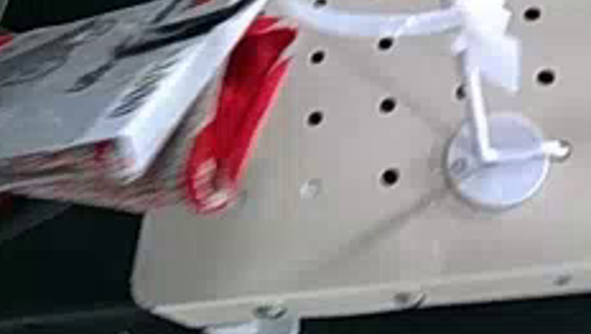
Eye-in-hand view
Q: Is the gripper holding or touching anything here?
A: I can't clearly make out a gripper in this photo, so I can't tell whether it's holding or touching anything.
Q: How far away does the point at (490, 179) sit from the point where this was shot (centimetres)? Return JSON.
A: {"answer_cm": 17.1}
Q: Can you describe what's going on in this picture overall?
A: A pale board with rows of round holes fills much of the view, with a white fitting on a round base attached at the right. At the upper left is a bundle that looks like printed papers or magazines, with something bright red beside it. The area around the board is dark, and the image is rather blurry.
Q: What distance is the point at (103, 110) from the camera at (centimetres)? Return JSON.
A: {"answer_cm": 10.3}
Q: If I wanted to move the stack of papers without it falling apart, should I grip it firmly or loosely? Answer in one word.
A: Firmly
